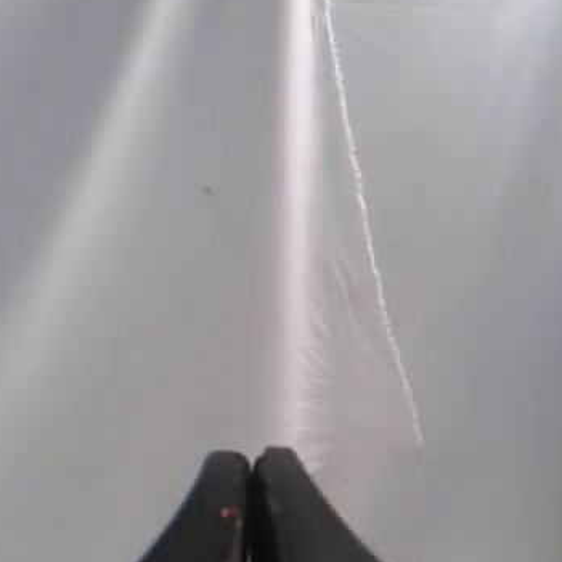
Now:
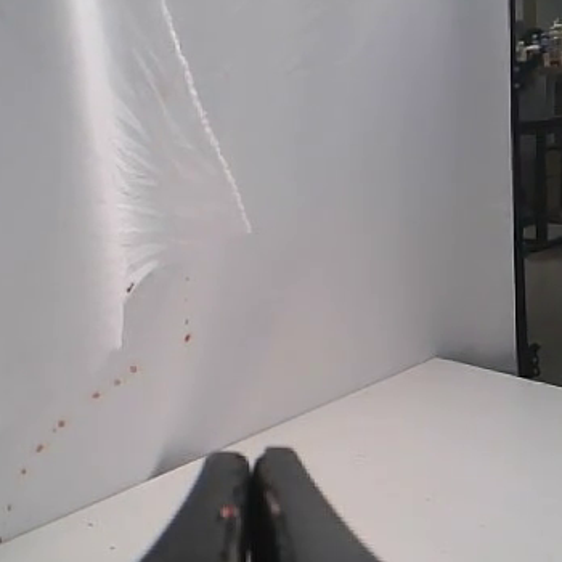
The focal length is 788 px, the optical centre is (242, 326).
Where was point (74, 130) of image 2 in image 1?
[268, 329]
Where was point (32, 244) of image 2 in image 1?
[213, 433]
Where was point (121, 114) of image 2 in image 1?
[312, 317]
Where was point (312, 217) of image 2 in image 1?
[481, 434]
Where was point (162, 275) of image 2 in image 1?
[328, 477]
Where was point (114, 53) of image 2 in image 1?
[314, 262]
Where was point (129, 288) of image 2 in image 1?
hidden
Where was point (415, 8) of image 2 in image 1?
out of view
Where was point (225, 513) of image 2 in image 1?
on the gripper
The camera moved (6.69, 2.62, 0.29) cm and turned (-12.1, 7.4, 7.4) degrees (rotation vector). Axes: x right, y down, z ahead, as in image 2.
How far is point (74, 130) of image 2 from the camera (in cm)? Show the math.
In image 1: (268, 329)
Lens distortion: small
Without the rotation = (268, 329) rotated by (12.1, -7.4, -7.4) degrees = (155, 163)
Shift in x = 155 − 74 = 81 px
Pixels from centre = 155 − 242 = -87 px
Depth = (focal length × move right − pixels from centre × move ahead) / shift = (788 × 6.69 − (-87) × 0.29) / 81 = (5271.72 − (-25.23)) / 81 = 5296.95 / 81 = 65.4 cm
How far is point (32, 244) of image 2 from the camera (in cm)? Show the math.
In image 1: (213, 433)
Lens distortion: small
Without the rotation = (213, 433) rotated by (12.1, -7.4, -7.4) degrees = (114, 276)
Shift in x = 114 − 32 = 82 px
Pixels from centre = 114 − 242 = -128 px
Depth = (focal length × move right − pixels from centre × move ahead) / shift = (788 × 6.69 − (-128) × 0.29) / 82 = (5271.72 − (-37.12)) / 82 = 5308.84 / 82 = 64.7 cm
